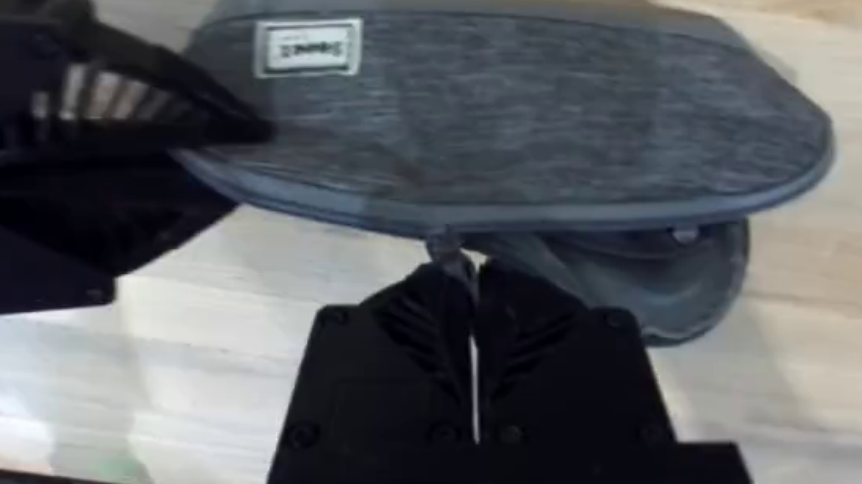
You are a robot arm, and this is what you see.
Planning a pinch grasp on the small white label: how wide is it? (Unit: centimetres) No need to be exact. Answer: 2 centimeters
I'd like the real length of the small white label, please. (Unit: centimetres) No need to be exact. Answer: 4 centimeters
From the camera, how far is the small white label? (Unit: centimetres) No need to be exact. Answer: 21 centimeters
